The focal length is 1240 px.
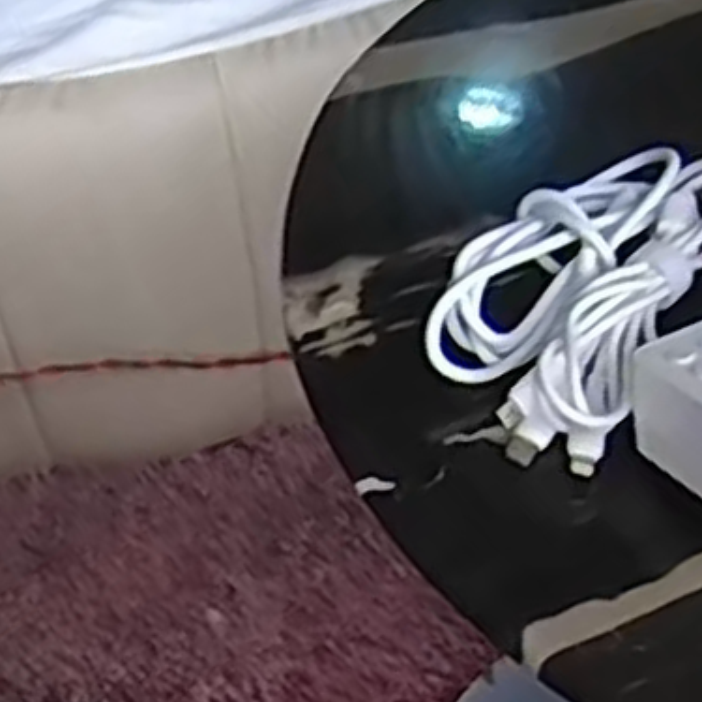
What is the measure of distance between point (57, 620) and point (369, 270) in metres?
0.598

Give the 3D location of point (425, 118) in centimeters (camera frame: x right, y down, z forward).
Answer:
(2.9, -9.0, 51.2)

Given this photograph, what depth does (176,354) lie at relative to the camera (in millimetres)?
896

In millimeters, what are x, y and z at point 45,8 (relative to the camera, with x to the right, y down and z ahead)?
(-191, -211, 800)

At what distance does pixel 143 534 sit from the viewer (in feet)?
3.257

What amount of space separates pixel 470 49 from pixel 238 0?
36.4 cm

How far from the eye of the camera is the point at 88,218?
0.826 m

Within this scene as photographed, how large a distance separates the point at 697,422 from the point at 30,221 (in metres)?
0.596

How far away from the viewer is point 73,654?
91.1 cm

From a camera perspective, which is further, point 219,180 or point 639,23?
point 219,180

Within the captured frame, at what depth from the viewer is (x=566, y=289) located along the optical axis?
1.329 ft

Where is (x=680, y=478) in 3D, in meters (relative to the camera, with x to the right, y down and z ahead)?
(0.091, 0.036, 0.348)

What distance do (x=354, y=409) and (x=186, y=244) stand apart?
0.470 meters

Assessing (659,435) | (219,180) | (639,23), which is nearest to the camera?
(659,435)

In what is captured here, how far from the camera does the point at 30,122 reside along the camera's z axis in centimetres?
81.9

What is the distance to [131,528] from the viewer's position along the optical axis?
3.267 feet

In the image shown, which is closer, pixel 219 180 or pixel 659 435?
pixel 659 435

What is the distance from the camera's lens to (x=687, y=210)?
1.364ft

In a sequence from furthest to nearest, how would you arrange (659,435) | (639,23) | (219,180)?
(219,180), (639,23), (659,435)

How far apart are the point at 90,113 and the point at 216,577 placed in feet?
1.195

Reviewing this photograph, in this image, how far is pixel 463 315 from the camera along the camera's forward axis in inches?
15.25

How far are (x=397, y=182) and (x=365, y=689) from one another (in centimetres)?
47.0
